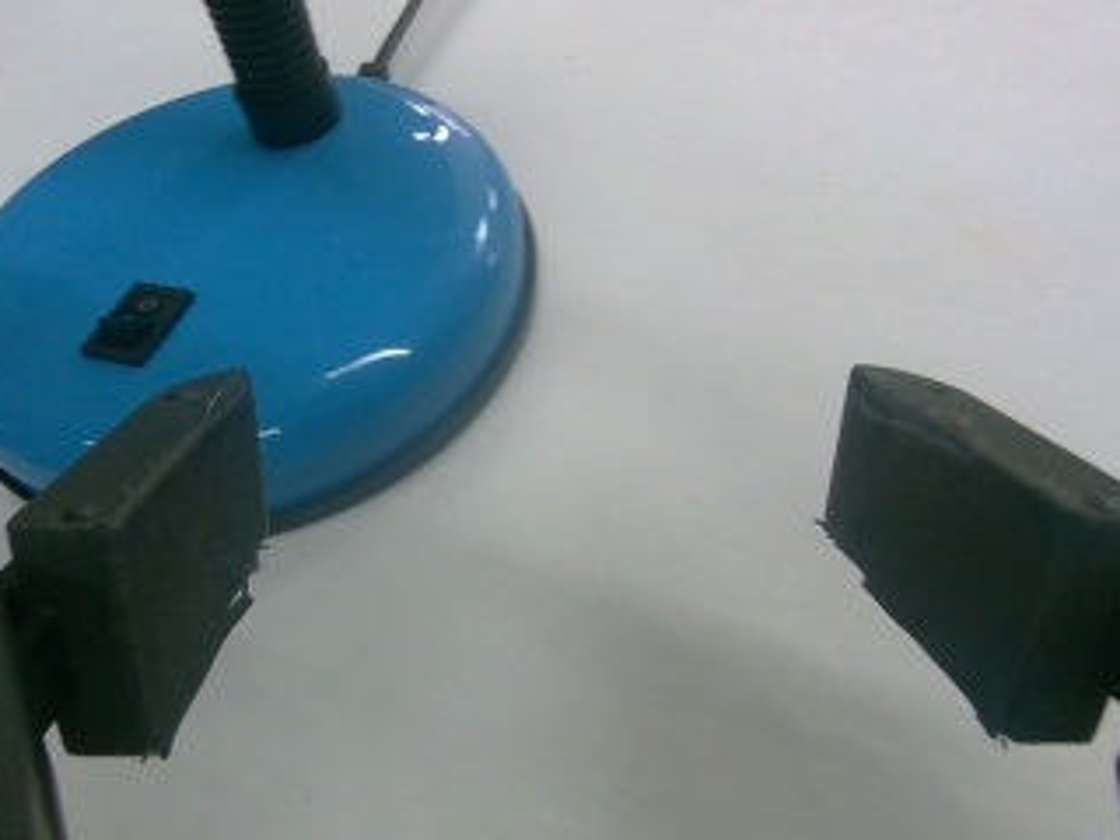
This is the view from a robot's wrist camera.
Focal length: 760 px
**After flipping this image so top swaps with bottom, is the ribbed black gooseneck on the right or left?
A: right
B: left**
B

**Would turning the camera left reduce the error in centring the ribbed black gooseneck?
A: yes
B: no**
A

